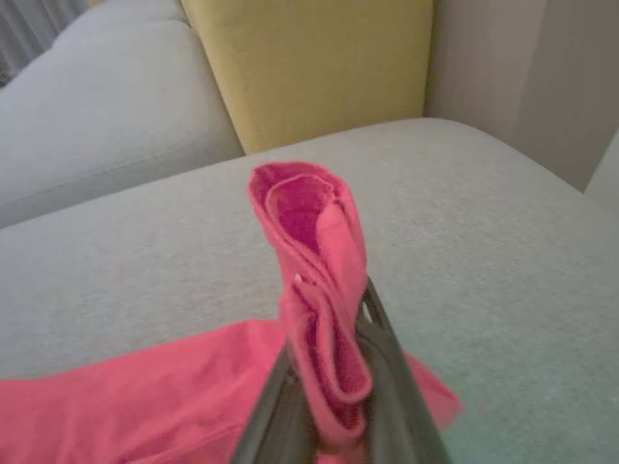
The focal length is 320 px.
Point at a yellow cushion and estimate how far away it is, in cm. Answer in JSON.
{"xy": [318, 60], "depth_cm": 41.2}
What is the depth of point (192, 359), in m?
0.17
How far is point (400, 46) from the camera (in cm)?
44.0
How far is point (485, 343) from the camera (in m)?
0.19
